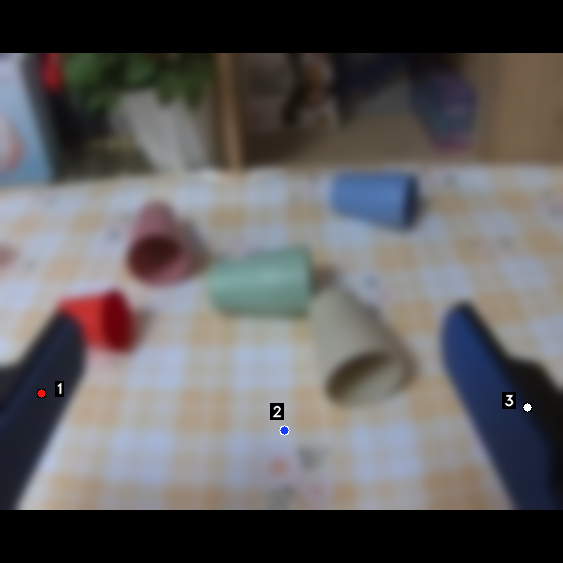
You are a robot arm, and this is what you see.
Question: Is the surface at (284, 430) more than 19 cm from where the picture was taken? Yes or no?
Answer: yes

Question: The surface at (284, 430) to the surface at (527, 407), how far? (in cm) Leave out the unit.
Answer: 36.1

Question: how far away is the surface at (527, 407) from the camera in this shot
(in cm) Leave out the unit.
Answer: 8.3

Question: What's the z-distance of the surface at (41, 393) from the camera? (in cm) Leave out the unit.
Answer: 9.0

